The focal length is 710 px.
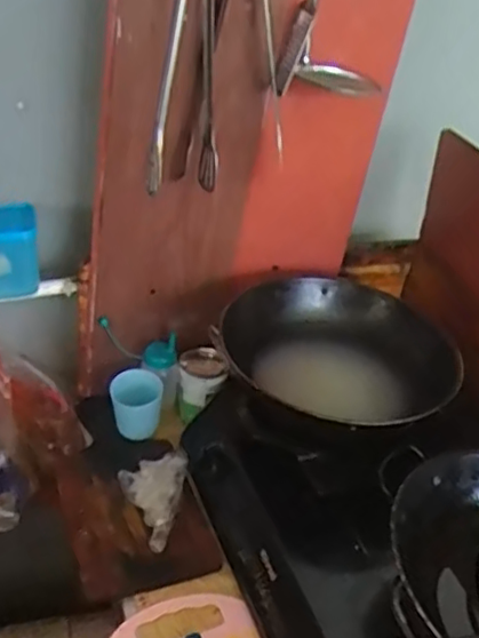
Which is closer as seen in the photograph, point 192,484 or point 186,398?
point 192,484

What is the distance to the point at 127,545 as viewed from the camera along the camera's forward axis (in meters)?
0.931

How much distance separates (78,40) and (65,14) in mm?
80

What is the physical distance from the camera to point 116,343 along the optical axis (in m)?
1.059

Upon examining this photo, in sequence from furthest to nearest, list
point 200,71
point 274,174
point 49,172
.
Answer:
point 49,172 → point 274,174 → point 200,71

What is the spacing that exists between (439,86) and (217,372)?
0.536 m

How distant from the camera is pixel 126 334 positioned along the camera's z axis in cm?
107.3

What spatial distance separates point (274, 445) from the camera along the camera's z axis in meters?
0.894

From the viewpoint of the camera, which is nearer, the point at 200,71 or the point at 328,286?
the point at 200,71

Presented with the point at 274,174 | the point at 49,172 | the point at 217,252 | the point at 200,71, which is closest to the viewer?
the point at 200,71

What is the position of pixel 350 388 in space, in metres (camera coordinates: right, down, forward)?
(0.144, 0.090, 0.925)

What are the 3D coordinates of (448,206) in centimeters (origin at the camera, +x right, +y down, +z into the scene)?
(32.0, -17.2, 108.3)

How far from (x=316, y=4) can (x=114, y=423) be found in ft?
2.076

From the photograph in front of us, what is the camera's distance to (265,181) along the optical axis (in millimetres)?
935

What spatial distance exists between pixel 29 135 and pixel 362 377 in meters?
0.608

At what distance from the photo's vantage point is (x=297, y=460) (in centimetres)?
88.7

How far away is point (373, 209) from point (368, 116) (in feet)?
0.956

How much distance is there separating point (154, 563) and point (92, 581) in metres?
0.078

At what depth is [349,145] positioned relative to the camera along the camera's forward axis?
0.918m

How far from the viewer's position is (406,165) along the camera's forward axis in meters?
1.132

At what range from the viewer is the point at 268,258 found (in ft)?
3.422

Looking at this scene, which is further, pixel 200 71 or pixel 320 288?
pixel 320 288

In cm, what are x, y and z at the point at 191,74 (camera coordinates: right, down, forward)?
(-5.5, -28.0, 80.6)
